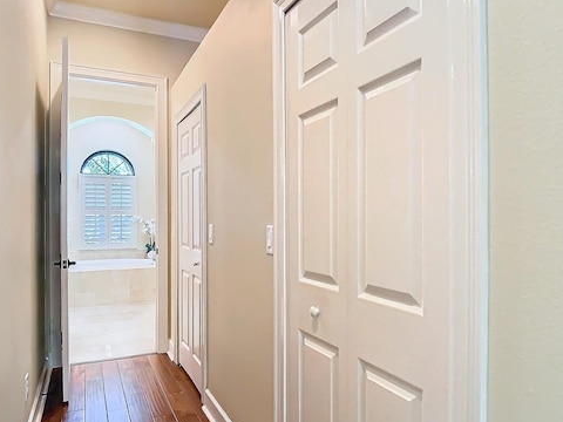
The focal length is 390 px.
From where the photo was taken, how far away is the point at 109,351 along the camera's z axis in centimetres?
353

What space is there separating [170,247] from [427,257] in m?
2.99

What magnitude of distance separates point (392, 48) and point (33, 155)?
2352mm

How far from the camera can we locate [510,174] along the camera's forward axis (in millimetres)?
739

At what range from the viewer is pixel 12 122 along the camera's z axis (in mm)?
1764

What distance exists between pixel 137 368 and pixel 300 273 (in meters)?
2.38

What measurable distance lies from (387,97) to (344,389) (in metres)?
0.85

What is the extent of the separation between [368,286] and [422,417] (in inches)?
13.4

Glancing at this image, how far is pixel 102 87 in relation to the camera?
584 cm

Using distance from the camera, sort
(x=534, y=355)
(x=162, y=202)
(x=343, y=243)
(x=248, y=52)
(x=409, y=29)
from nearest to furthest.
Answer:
(x=534, y=355) < (x=409, y=29) < (x=343, y=243) < (x=248, y=52) < (x=162, y=202)

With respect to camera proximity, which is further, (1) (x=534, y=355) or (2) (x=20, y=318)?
(2) (x=20, y=318)

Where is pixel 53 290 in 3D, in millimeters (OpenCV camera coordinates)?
(-1890, 659, 3181)

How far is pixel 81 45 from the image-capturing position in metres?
3.29

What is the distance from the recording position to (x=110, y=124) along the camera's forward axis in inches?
263

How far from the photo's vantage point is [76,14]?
324cm

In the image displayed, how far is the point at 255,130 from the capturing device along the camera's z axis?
181 cm

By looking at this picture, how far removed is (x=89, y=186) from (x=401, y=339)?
664 centimetres

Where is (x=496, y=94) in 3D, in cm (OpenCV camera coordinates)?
(41, -22, 77)

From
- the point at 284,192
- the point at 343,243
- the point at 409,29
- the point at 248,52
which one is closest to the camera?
the point at 409,29

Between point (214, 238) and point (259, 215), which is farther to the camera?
point (214, 238)

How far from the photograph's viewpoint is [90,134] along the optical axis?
6.54 m

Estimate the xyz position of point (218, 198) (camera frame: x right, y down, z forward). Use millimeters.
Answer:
(-364, -67, 2269)

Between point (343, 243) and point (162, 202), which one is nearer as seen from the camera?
point (343, 243)
